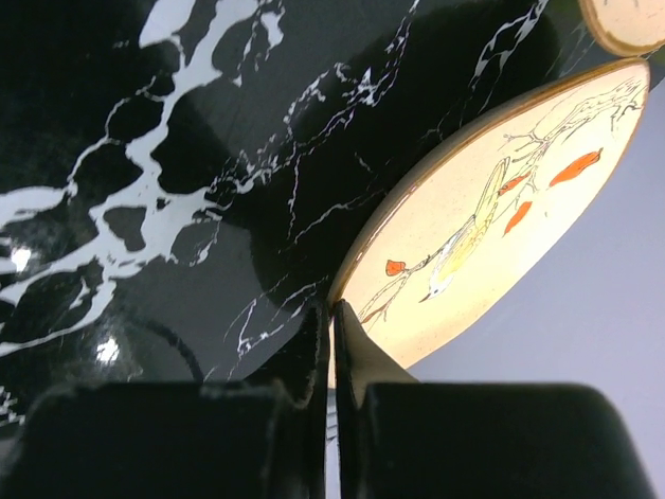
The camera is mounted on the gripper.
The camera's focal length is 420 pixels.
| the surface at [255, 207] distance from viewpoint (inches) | 5.2 |
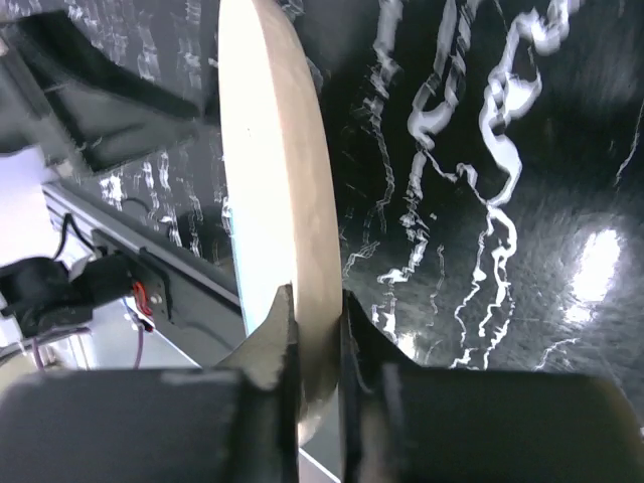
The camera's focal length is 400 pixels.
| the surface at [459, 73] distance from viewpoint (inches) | 8.0 |
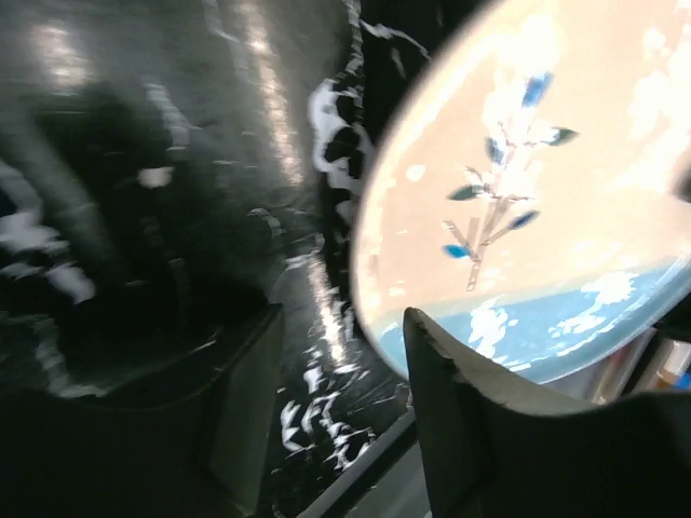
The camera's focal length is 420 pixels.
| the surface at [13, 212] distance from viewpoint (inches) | 3.5 |
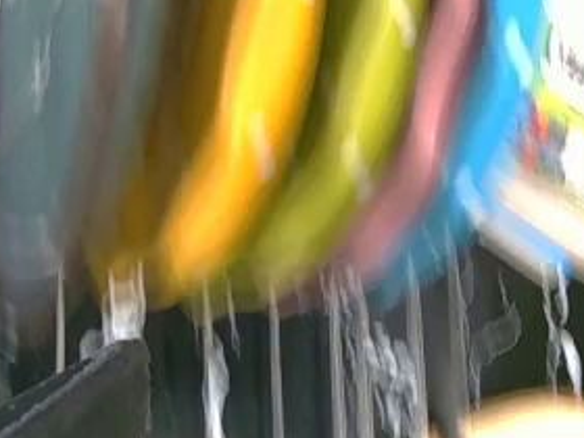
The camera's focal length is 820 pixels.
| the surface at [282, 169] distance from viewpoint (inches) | 9.3 |
